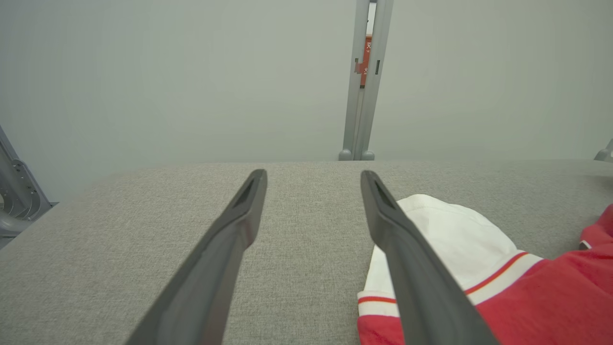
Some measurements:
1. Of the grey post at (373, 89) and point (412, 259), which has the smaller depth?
Point (412, 259).
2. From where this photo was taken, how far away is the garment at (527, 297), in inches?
6.2 in.
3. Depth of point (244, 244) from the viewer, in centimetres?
7.7 cm.
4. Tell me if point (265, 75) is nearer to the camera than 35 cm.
No.
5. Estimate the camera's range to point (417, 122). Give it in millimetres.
683 mm.
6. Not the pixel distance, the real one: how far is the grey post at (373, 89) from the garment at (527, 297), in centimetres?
55.8 cm.
